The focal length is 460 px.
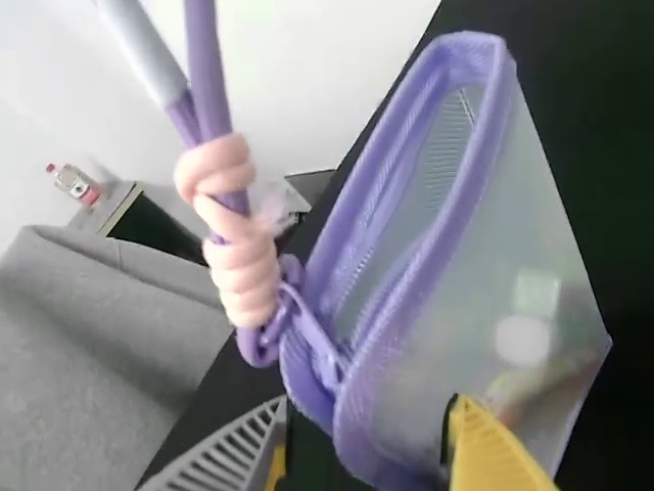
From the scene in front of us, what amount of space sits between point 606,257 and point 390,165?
0.648 ft

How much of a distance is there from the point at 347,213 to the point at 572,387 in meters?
0.115

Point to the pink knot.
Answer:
[233, 251]

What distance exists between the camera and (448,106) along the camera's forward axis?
0.149 metres

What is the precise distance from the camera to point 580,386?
181 mm

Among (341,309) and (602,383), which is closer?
(341,309)

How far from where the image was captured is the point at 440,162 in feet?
0.485

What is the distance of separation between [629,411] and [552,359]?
0.099 meters

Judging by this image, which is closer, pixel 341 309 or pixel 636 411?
pixel 341 309

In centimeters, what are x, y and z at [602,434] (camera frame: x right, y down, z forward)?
(14.3, 9.7, 23.3)

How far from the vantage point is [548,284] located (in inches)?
7.00

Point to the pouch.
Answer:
[460, 277]

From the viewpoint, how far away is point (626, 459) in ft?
0.727

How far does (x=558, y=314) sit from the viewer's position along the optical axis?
0.576 feet

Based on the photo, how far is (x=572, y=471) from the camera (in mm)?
232

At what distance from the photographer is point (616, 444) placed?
22.7cm

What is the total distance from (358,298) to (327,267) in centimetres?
1.3

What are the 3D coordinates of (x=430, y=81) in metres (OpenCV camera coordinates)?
(0.036, -0.050, 0.147)
